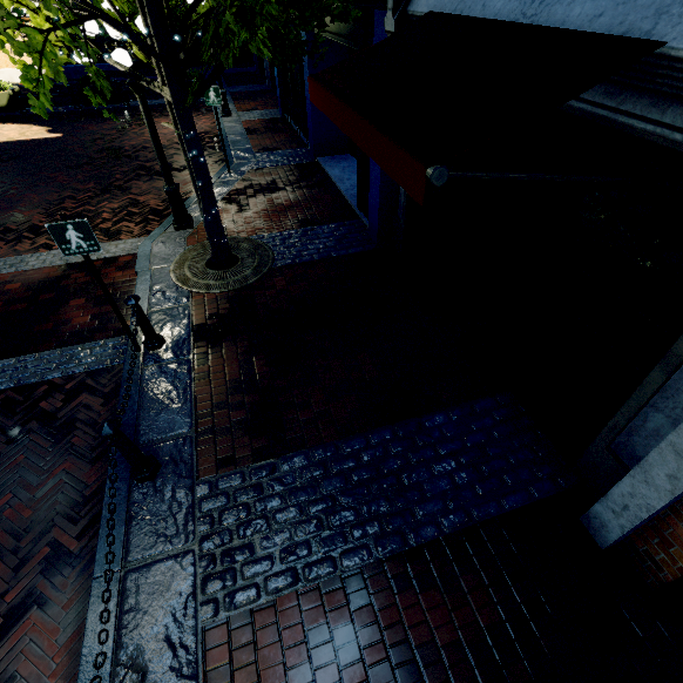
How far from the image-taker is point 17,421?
4.76 meters

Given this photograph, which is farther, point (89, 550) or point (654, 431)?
point (89, 550)

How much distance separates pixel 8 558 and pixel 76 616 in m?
0.99

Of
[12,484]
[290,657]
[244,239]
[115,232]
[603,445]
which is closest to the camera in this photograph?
[290,657]

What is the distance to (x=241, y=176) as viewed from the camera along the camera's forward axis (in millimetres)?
9906

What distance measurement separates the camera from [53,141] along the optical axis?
501 inches

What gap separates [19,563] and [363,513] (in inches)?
128

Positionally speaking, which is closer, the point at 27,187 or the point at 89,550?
the point at 89,550

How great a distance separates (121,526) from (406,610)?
275 cm

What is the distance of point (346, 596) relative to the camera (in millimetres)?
3271

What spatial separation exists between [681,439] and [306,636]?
10.4ft

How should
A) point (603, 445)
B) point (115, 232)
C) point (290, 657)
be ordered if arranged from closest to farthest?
point (290, 657), point (603, 445), point (115, 232)

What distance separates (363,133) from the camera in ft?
9.87

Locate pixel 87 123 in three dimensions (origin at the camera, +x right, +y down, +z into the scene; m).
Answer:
(-9.58, -8.24, 14.20)

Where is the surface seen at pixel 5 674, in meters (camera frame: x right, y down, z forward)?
(-2.65, 2.61, 3.08)

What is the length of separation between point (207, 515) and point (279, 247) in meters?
5.05

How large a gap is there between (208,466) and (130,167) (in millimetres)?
10420

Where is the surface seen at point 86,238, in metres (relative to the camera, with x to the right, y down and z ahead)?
(-2.78, -1.13, 4.13)

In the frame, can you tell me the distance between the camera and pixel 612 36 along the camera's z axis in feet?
7.68

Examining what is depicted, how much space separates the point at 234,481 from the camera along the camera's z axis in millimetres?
3989

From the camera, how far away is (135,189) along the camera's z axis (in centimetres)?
976

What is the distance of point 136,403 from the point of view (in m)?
4.73

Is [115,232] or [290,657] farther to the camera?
[115,232]
